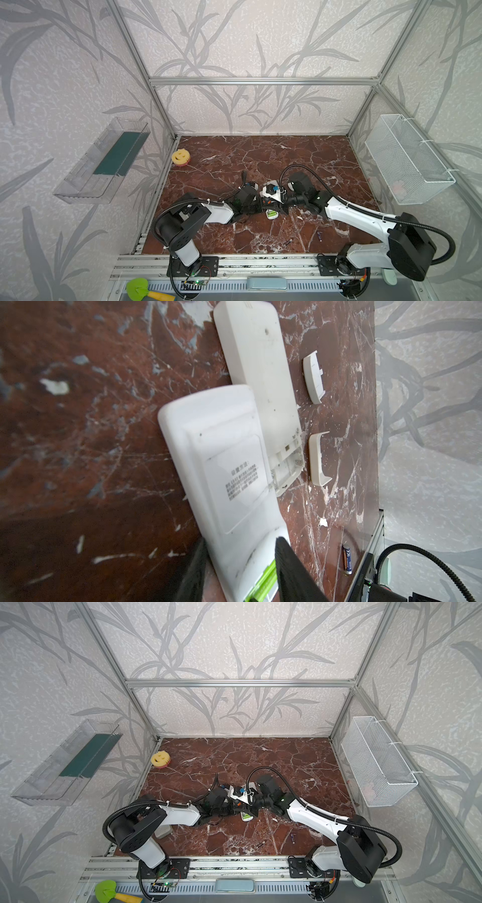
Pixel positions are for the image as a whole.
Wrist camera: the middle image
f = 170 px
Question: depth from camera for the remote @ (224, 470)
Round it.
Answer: about 9 centimeters

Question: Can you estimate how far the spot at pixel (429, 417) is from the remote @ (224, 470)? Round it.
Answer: about 63 centimeters

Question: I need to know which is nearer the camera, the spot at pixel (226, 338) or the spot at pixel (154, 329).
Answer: the spot at pixel (154, 329)

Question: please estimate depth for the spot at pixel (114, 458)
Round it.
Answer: about 7 centimeters

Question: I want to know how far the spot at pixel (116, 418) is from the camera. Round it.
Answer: about 7 centimeters

